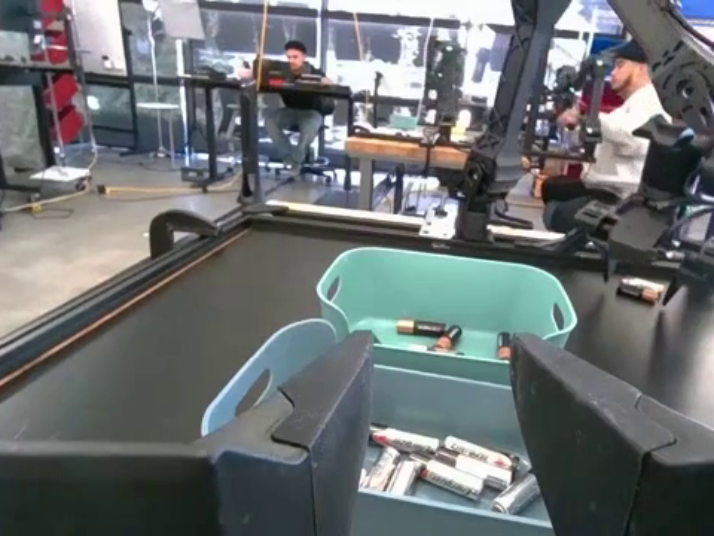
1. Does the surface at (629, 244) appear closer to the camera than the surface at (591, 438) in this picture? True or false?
false
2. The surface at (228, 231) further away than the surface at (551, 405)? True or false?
true
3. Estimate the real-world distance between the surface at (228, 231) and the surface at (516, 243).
about 48.1cm
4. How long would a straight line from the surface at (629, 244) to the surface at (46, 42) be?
about 442.8cm
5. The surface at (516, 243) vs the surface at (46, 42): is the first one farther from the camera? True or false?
false
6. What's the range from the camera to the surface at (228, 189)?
about 393.7cm
